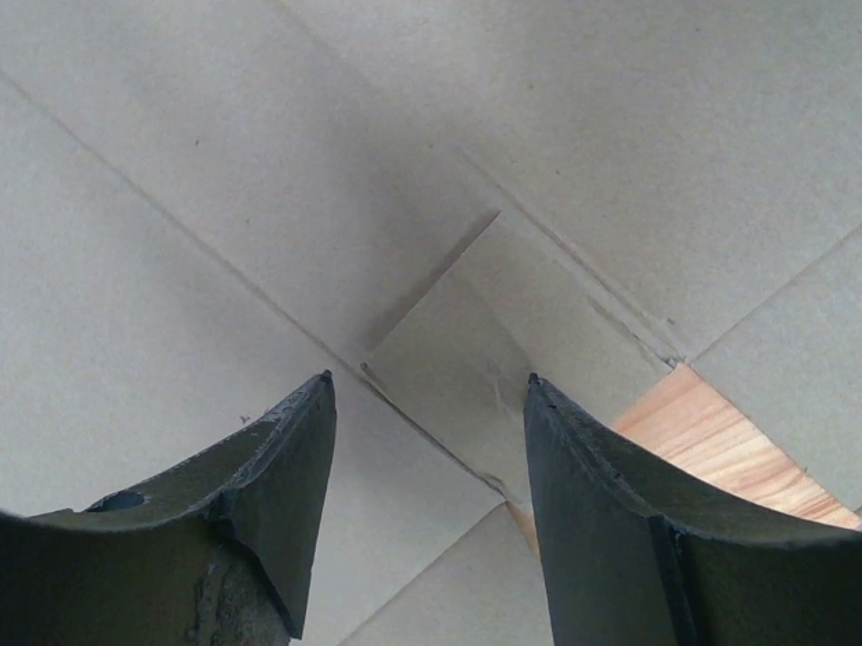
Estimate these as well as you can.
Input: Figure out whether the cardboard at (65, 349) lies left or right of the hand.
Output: left
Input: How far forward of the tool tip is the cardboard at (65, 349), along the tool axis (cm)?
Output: 2
